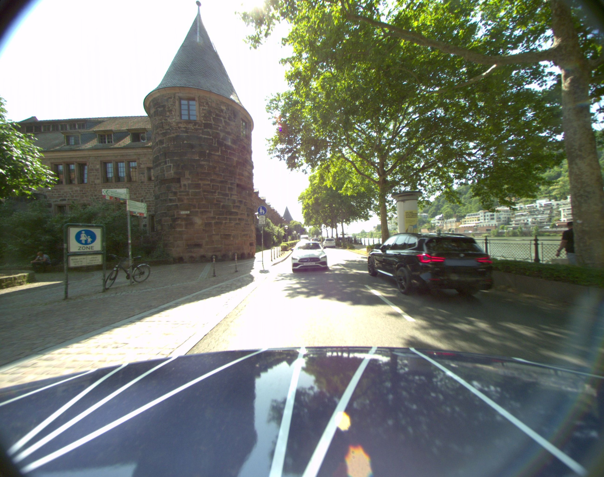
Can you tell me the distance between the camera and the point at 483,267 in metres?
3.96

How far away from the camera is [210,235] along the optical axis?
14458mm

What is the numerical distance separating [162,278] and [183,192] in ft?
21.9

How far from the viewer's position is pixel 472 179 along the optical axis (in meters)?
15.4

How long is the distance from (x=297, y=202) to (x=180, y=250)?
40.0 metres

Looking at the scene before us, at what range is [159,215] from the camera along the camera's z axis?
1465 centimetres

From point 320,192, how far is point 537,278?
43.2 meters

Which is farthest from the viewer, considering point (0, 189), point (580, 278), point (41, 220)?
point (41, 220)

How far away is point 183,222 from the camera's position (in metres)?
14.0

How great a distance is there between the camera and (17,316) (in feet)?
17.0

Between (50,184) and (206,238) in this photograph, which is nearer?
(50,184)

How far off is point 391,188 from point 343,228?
93.1 ft

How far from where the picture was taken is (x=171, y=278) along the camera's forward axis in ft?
31.9

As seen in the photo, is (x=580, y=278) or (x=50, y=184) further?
(x=50, y=184)

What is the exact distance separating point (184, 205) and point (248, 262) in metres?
5.60

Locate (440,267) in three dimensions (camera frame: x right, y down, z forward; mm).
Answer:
(2765, 535, 4258)

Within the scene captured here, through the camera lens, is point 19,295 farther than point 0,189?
No

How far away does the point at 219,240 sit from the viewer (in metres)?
14.7

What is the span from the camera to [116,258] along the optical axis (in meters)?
13.5

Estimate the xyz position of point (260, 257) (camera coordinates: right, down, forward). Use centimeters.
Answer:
(-397, 149, 1964)

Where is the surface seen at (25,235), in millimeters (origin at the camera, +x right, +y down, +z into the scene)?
(-17948, -335, 13720)

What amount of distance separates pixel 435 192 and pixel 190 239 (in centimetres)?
2071

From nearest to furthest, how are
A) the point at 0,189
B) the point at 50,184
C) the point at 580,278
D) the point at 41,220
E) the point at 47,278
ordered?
the point at 580,278, the point at 0,189, the point at 50,184, the point at 47,278, the point at 41,220
